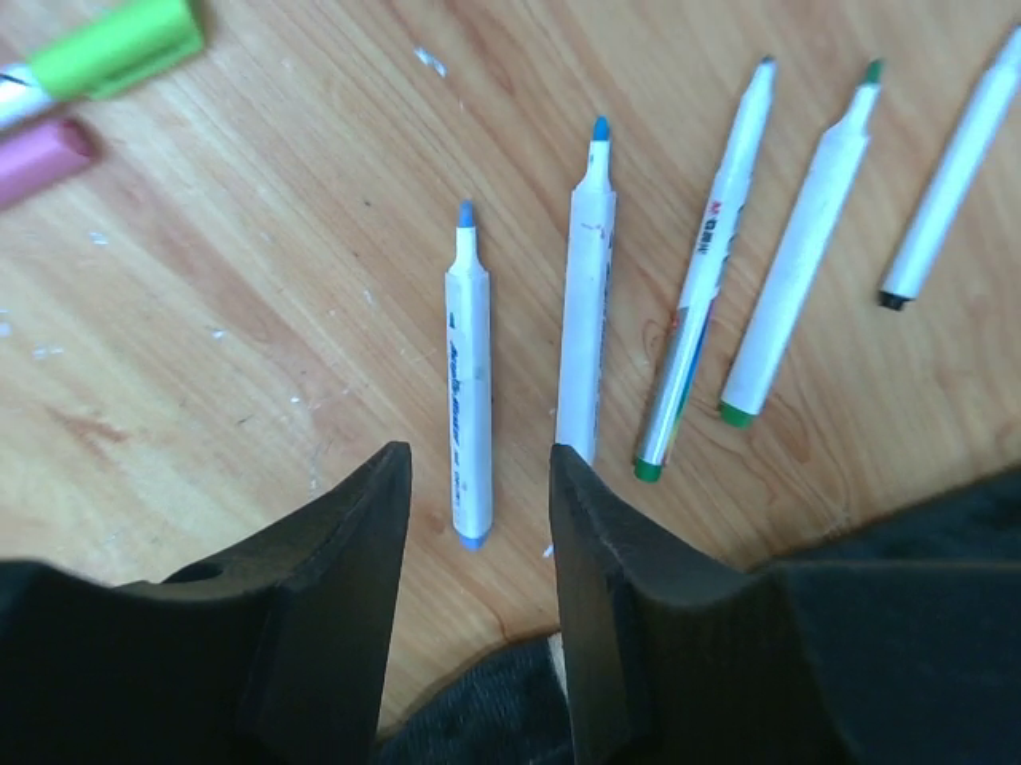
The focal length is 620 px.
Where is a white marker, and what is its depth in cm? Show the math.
Position in the image: (594, 200)
Edges: (566, 287), (609, 291)
Span in the image = √((609 - 566)² + (291 - 287)²) = 43 px
Physical span ≈ 1.3 cm
Distance from the camera = focal length × physical span / span in the image = 620 × 1.3 / 43 = 18.7 cm
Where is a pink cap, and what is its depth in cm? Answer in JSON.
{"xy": [51, 150], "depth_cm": 15.1}
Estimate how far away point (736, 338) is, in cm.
20.1
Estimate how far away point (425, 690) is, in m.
0.242
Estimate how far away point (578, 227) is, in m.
0.177
